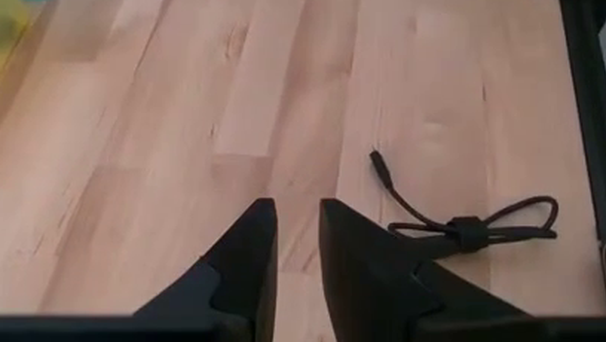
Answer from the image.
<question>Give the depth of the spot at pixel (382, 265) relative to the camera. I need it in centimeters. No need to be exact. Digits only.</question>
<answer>8</answer>
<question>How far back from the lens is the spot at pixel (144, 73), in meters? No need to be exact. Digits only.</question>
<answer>0.40</answer>
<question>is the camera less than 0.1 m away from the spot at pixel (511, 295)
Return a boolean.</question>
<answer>false</answer>
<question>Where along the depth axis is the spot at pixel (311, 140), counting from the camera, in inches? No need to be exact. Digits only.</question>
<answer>14</answer>
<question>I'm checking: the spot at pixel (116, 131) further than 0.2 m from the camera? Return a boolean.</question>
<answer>true</answer>
